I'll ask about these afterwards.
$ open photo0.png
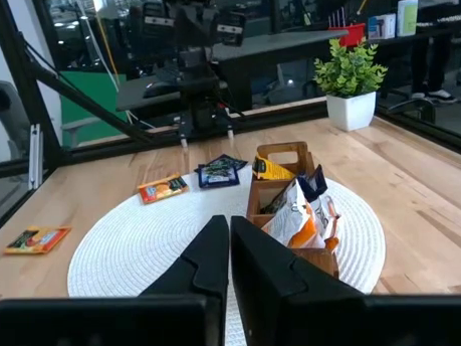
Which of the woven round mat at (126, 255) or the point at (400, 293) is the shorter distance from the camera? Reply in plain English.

That would be the point at (400, 293).

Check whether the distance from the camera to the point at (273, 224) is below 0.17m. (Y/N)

N

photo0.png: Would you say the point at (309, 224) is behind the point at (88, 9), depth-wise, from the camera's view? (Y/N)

N

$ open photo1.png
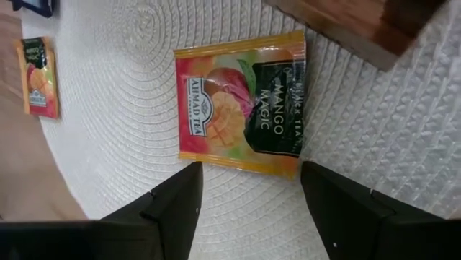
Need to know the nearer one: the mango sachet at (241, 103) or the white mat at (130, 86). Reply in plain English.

the mango sachet

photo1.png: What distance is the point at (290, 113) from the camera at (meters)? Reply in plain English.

It's about 0.102m away.

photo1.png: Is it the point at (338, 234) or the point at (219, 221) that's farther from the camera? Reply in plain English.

The point at (219, 221).

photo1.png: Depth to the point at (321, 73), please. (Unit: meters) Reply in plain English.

It's roughly 0.098m from the lens.

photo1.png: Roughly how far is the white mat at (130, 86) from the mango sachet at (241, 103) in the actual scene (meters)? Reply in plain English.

I get 0.098m.

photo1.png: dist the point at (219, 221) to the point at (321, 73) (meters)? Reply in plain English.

~0.100m

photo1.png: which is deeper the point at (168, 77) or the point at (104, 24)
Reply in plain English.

The point at (104, 24) is further.

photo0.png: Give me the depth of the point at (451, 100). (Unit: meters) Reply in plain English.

Close to 3.288m.

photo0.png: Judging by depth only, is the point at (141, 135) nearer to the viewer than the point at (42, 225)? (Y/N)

N

